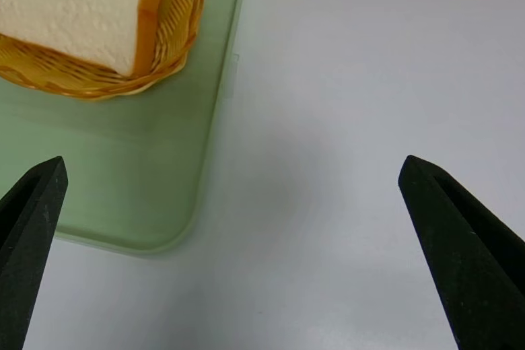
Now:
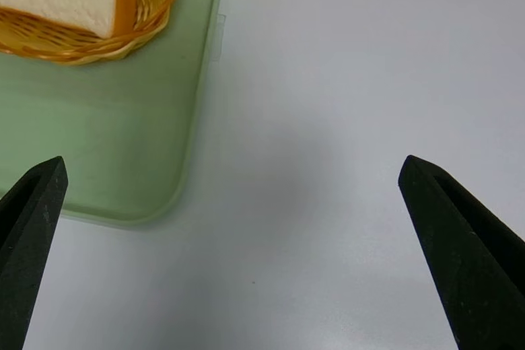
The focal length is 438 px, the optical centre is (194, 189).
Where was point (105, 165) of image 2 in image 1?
[120, 194]
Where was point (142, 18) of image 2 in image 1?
[160, 56]
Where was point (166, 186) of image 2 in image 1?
[179, 217]
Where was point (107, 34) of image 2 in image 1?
[127, 73]
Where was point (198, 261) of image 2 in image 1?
[207, 291]
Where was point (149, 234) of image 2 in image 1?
[160, 263]
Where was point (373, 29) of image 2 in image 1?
[380, 73]
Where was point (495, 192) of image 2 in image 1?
hidden
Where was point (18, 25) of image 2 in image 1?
[41, 59]
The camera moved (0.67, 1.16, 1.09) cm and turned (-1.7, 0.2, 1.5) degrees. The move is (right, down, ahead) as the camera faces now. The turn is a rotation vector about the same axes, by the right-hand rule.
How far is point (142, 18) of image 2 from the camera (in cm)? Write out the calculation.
Match in image 1: (160, 56)
Lens distortion: small
With the camera's turn undone = (160, 56) rotated by (1.7, -0.2, -1.5) degrees = (154, 43)
Shift in y = 43 − 18 = 25 px
Pixels from centre = 43 − 189 = -146 px
Depth = (focal length × move down − pixels from centre × move ahead) ÷ shift = (438 × 1.16 − (-146) × 1.09) ÷ 25 = (508.08 − (-159.14)) ÷ 25 = 667.22 ÷ 25 = 26.7 cm
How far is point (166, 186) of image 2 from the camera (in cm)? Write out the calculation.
Match in image 1: (179, 217)
Lens distortion: small
With the camera's turn undone = (179, 217) rotated by (1.7, -0.2, -1.5) degrees = (178, 204)
Shift in y = 204 − 186 = 18 px
Pixels from centre = 204 − 189 = 15 px
Depth = (focal length × move down − pixels from centre × move ahead) ÷ shift = (438 × 1.16 − 15 × 1.09) ÷ 18 = (508.08 − 16.35) ÷ 18 = 491.73 ÷ 18 = 27.3 cm
